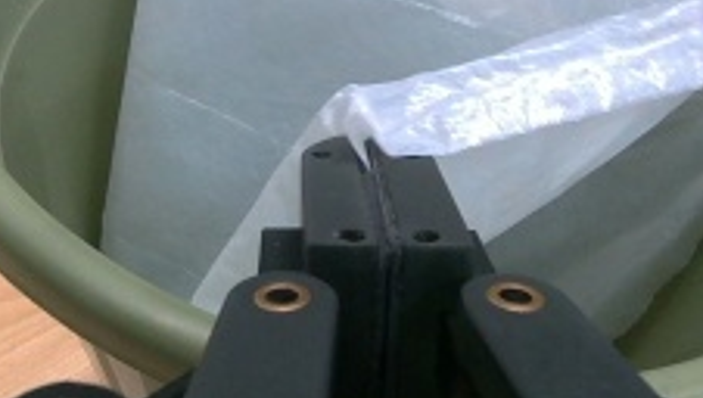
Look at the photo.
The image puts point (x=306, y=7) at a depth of 7.1 inches.
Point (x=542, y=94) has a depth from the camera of 5.1 inches.
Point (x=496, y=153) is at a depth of 5.0 inches.
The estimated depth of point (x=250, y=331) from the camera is 2.7 inches.
